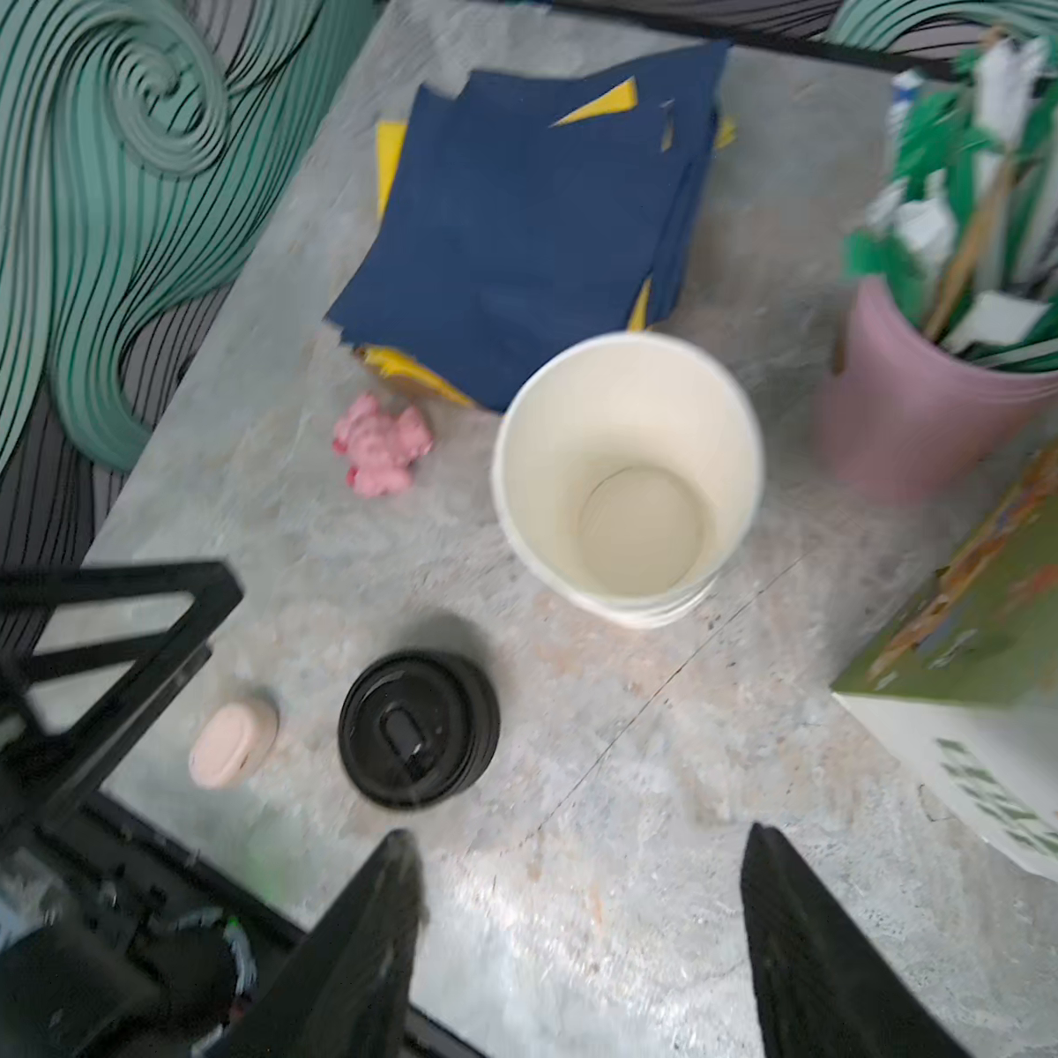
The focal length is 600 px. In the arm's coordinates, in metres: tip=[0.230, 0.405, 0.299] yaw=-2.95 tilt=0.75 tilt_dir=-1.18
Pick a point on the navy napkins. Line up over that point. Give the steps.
Navy napkins: pixel (533, 212)
Spot straight below the gripper: (658, 736)
Offset right in the image ≈ -0.073 m
Offset up in the image ≈ 0.340 m
Image right, in the arm's axes = (cos(yaw), sin(yaw)) = (cos(-2.95), sin(-2.95)) = (-0.982, -0.190)
Image up, in the arm's axes = (-sin(yaw), cos(yaw)) = (0.190, -0.982)
Move = offset right × image right + offset up × image up = -0.073 × (-0.982, -0.190) + 0.340 × (0.190, -0.982) = (0.136, -0.320) m
Goal = tip + move = (0.230, 0.405) + (0.136, -0.320) = (0.366, 0.085) m
Length of the move = √(0.136² + (-0.320)²) = 0.348 m
Lined up to begin with (within 0.02 m)? 0.348 ≥ 0.02, so no
